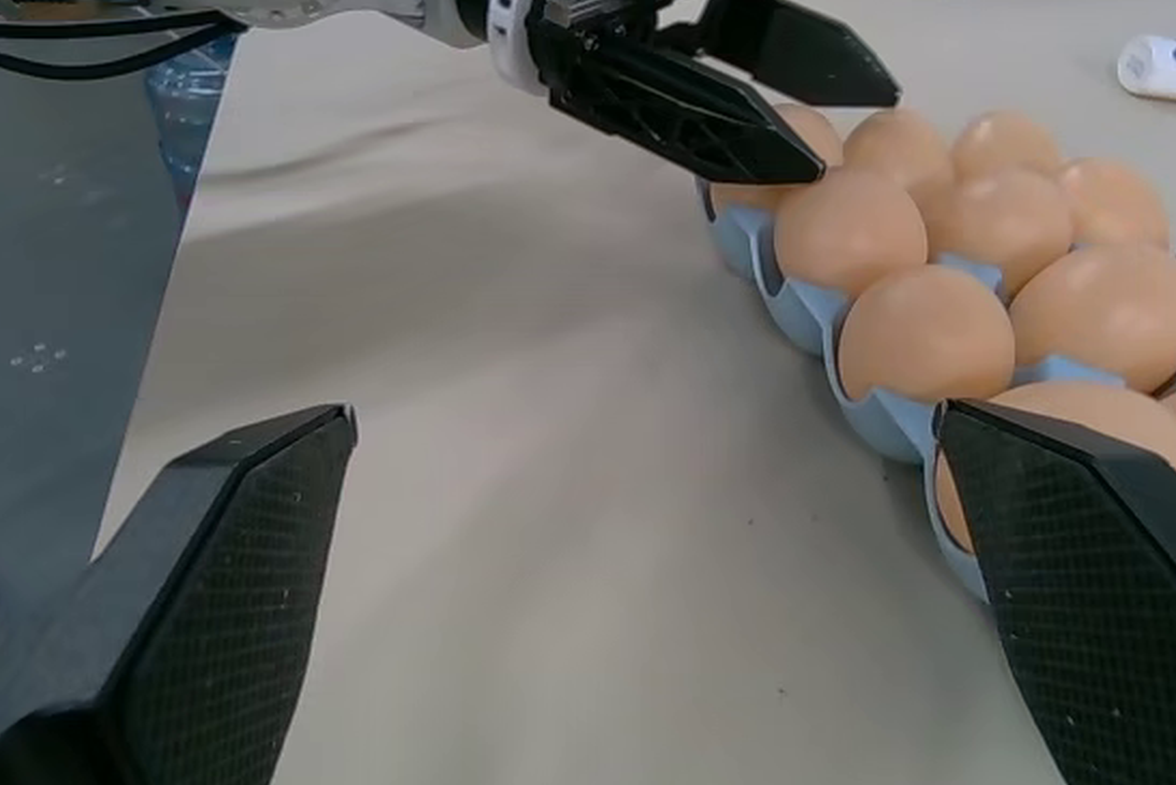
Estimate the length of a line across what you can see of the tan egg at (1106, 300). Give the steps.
Real size ≈ 3.4 cm
Edges: (1106, 246), (1106, 370)
Size in the image = 370 - 246 = 124 px
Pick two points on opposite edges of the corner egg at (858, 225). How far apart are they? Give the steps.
Real size ≈ 4.4 cm
Edges: (779, 266), (910, 200)
Size in the image = √((910 - 779)² + (266 - 200)²) = 147 px
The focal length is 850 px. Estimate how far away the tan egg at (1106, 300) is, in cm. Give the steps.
Depth = focal length · real size / size in the image = 850 · 3.4 / 124 = 23.3 cm
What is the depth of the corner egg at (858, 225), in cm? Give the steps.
Depth = focal length · real size / size in the image = 850 · 4.4 / 147 = 25.4 cm
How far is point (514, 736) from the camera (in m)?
0.17
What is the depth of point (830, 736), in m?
0.17
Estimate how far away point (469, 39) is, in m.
0.30
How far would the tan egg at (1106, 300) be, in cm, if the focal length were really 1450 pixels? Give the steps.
Depth = focal length · real size / size in the image = 1450 · 3.4 / 124 = 39.8 cm
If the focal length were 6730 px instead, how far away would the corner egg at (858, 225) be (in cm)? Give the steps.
Depth = focal length · real size / size in the image = 6730 · 4.4 / 147 = 201.4 cm
